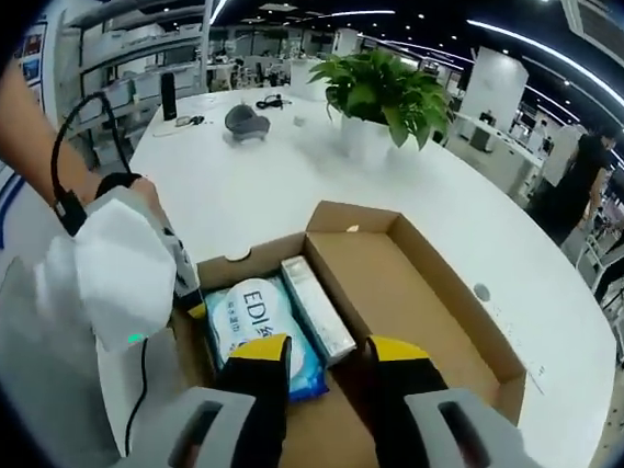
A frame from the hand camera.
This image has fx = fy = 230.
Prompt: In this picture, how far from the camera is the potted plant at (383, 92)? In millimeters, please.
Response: approximately 427 millimeters

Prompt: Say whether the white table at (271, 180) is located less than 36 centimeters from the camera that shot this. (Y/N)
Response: N

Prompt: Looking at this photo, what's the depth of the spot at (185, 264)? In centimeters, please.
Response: approximately 16.3 centimeters

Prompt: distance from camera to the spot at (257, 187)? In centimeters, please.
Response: approximately 45.6 centimeters

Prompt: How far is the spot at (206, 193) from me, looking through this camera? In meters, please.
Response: approximately 0.428 meters

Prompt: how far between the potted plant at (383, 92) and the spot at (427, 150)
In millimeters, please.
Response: approximately 456 millimeters

